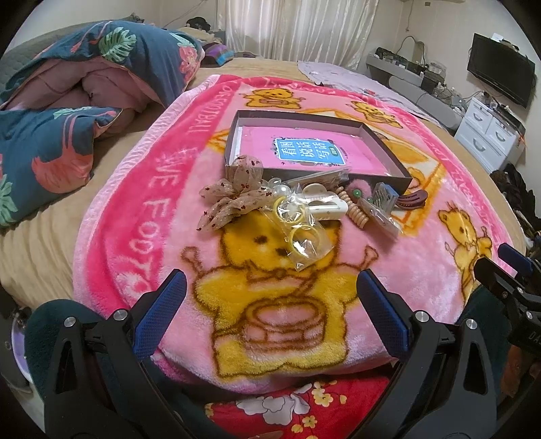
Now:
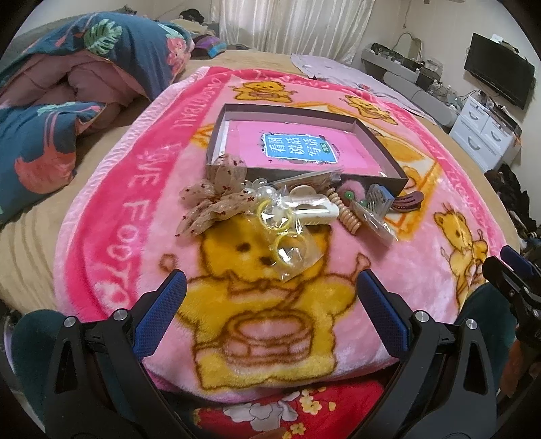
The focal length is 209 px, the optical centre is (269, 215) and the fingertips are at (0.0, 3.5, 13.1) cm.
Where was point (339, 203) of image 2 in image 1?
[348, 200]
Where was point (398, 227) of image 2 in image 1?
[403, 223]
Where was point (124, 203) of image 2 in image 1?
[144, 202]
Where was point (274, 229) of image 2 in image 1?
[289, 222]
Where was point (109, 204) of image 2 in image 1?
[129, 202]
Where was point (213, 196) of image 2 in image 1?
[232, 194]
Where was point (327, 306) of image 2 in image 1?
[338, 294]
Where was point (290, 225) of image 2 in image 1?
[304, 219]
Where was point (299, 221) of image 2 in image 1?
[312, 215]
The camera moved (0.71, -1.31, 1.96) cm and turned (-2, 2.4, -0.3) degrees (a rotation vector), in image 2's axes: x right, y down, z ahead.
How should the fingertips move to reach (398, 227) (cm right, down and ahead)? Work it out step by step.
Same point in image 1: (403, 223)
Lens distortion: noticeable, but triangulation still works here
Corrected for the turn = (403, 223) rotated by (2, -2.4, 0.3) degrees = (391, 216)
Shift in y = 216 - 227 = -11 px
Pixels from centre = 216 - 215 = 1 px
Depth = (focal length × move down - pixels from centre × move ahead) / shift = (209 × (-1.31) - 1 × 1.96) / (-11) = (-273.79 - 1.96) / (-11) = -275.75 / (-11) = 25.1 cm
Right of the camera ≈ 17.9 cm
Down from the camera ≈ 1.7 cm
From the fingertips = (right, down, depth) - fingertips = (17.9, 1.7, 25.1) - (0.0, 3.5, 13.1) = (17.9, -1.8, 12.0) cm
Between the fingers? no
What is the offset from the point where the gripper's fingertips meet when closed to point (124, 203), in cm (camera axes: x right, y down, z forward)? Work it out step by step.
Same point in image 1: (144, 202)
Lens distortion: too large to triangulate
Depth ≈ 23.2 cm
Right of the camera ≈ -19.7 cm
Down from the camera ≈ -1.6 cm
From the fingertips = (right, down, depth) - fingertips = (-19.7, -1.6, 23.2) - (0.0, 3.5, 13.1) = (-19.7, -5.1, 10.1) cm
Between the fingers? no
